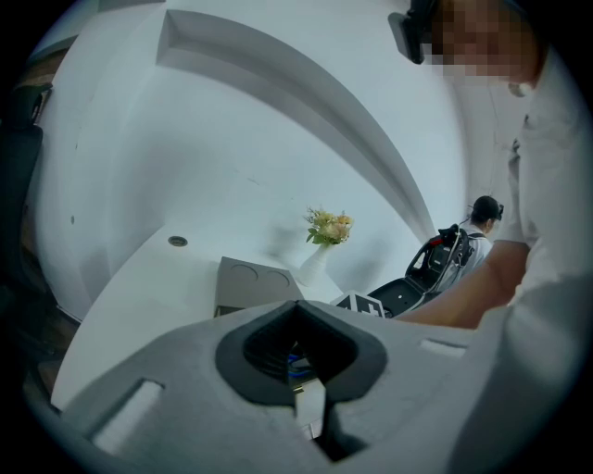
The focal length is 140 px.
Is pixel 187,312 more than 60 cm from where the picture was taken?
nope
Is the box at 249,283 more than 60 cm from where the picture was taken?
nope
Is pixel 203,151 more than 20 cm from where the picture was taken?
yep
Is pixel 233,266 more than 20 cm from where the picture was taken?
yep
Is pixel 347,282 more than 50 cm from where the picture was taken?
yep
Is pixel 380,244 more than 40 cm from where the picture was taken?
yep
